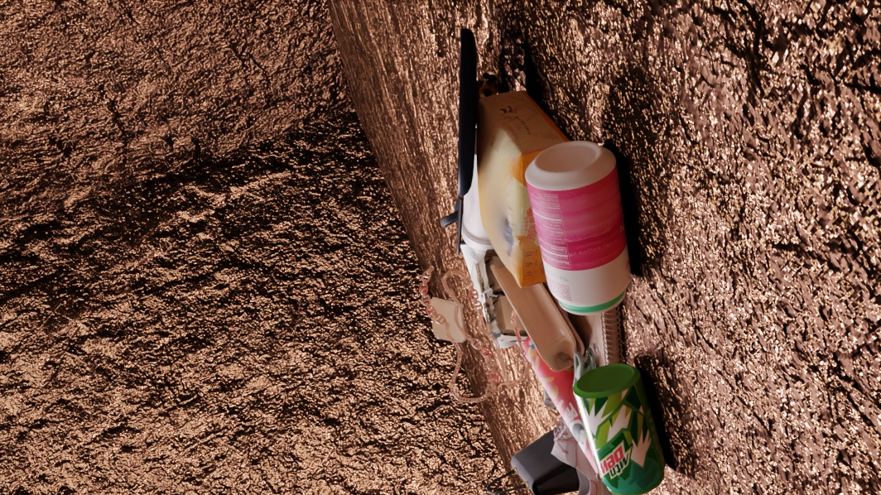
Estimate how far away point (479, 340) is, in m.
0.986
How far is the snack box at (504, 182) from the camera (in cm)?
93.7
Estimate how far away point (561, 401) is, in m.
1.040
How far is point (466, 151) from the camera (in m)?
0.985
